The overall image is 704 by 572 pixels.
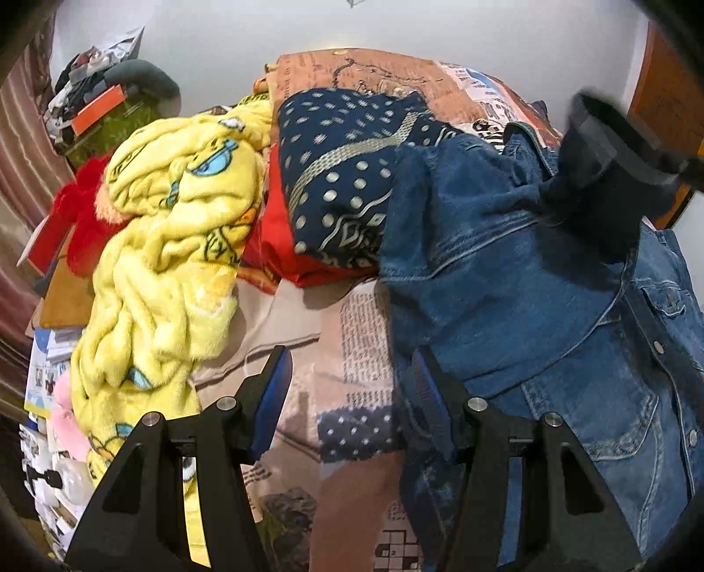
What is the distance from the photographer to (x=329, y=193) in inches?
7.08

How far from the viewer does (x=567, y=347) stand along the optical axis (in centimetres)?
13.6

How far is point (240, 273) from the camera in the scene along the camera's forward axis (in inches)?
9.85

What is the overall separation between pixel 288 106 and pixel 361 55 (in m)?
0.415

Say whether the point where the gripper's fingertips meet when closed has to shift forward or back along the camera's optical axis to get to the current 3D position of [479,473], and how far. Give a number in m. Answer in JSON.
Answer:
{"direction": "back", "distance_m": 0.079}

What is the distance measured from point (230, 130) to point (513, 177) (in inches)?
13.70

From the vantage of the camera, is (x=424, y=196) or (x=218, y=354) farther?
(x=218, y=354)

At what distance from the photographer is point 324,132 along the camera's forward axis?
20.7cm

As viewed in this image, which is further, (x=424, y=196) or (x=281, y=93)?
(x=281, y=93)

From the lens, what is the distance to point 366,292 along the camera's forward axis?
23.4 centimetres

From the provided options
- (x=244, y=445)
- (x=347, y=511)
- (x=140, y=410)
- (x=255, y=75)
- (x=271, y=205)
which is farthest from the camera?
(x=255, y=75)

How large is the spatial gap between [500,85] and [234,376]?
818 mm

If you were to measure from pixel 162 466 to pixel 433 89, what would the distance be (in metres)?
0.684

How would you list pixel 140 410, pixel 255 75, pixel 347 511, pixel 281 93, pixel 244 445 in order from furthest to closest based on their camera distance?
pixel 255 75 > pixel 281 93 > pixel 140 410 > pixel 347 511 > pixel 244 445

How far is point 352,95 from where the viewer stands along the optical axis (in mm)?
276

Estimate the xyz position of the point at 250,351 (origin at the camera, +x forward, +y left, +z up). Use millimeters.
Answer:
(205, 84, -55)

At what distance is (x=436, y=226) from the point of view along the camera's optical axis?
6.95 inches

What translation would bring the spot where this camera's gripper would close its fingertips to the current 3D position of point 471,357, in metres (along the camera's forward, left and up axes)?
(0.019, -0.072, -0.010)

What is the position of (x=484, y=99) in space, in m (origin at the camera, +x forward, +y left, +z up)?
(0.412, -0.271, 0.379)

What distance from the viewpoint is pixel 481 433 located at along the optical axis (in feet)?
0.219

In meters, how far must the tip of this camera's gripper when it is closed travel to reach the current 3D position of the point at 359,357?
0.062

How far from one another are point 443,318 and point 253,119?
405mm

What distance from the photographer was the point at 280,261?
0.253 m

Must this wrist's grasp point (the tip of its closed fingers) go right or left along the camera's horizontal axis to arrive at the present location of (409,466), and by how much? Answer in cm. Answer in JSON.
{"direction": "right", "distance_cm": 3.6}

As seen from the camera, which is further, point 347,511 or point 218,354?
point 218,354

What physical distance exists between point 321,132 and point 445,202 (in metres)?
0.123

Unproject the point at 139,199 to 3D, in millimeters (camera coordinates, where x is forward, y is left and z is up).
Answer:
(272, 294, 116)
